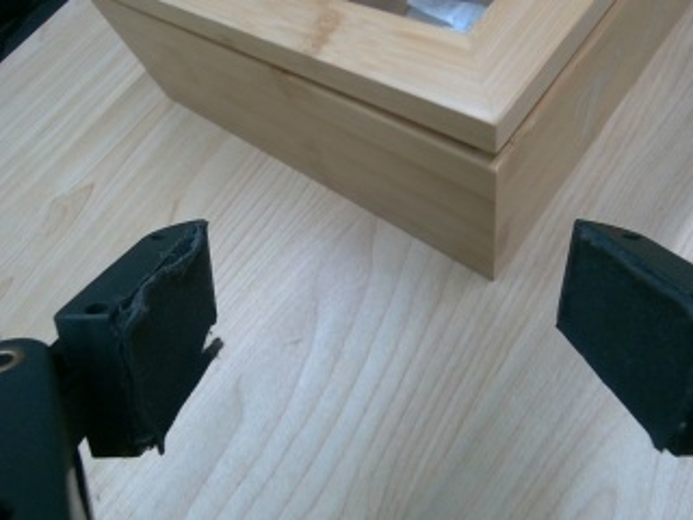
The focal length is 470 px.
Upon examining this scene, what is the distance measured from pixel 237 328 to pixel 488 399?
109 millimetres

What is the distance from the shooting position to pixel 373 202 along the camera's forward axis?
0.20 metres

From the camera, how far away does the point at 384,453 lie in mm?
170

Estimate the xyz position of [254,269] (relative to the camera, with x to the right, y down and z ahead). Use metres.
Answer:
(-0.043, 0.005, 0.219)

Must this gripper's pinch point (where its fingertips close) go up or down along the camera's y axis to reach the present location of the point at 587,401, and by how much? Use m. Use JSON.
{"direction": "down", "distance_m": 0.047}

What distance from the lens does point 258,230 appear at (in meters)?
0.23

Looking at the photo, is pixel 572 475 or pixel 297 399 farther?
pixel 297 399

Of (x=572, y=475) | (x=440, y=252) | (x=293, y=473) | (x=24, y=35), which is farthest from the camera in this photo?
(x=24, y=35)

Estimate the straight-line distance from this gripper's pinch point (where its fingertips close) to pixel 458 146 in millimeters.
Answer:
42

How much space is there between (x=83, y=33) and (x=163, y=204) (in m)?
0.20

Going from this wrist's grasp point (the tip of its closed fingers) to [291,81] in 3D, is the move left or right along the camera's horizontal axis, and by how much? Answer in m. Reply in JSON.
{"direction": "left", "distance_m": 0.031}

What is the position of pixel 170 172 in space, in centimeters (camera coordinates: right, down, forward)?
(-9.8, -4.9, 26.3)

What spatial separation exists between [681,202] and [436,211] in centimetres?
10.0

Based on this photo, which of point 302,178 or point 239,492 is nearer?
point 239,492

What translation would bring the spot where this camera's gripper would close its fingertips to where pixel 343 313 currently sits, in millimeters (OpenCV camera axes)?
(-13, 20, 87)

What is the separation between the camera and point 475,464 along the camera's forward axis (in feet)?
0.53

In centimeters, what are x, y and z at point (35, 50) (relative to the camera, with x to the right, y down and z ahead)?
(-23.8, -16.0, 36.1)

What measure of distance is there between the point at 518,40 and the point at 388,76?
0.113 feet

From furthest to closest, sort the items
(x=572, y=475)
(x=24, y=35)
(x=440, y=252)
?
(x=24, y=35) > (x=440, y=252) > (x=572, y=475)

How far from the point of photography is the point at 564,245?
0.609ft

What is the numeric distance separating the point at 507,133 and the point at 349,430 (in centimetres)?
11.9

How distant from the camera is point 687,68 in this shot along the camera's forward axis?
206 millimetres

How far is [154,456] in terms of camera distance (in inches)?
7.58

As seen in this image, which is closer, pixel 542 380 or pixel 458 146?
pixel 458 146

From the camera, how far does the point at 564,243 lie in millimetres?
186

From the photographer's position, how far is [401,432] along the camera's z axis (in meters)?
0.17

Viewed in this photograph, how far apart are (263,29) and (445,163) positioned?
74 mm
